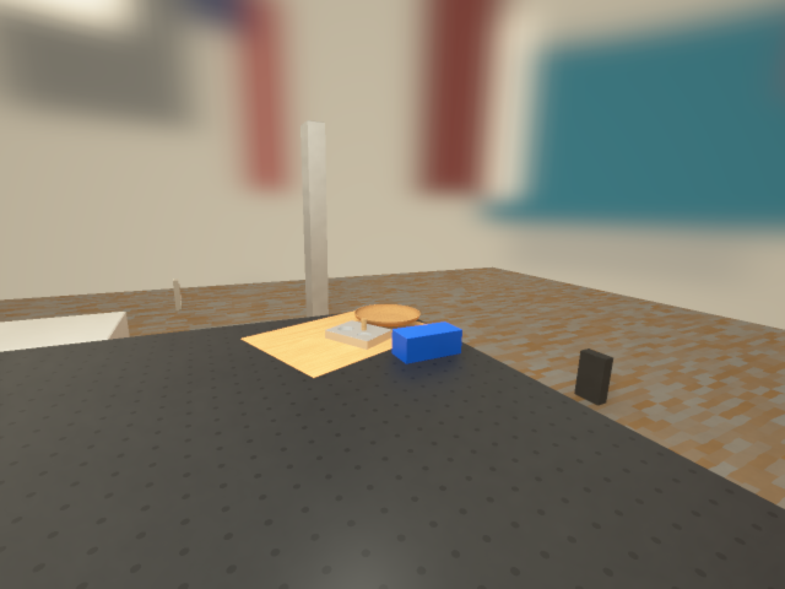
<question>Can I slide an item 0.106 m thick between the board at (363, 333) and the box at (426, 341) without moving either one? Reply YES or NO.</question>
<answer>NO</answer>
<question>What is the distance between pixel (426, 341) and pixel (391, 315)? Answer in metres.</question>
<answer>0.299</answer>
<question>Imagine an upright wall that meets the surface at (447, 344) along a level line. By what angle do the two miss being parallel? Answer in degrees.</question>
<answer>0</answer>
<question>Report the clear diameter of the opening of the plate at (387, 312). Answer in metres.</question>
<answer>0.166</answer>
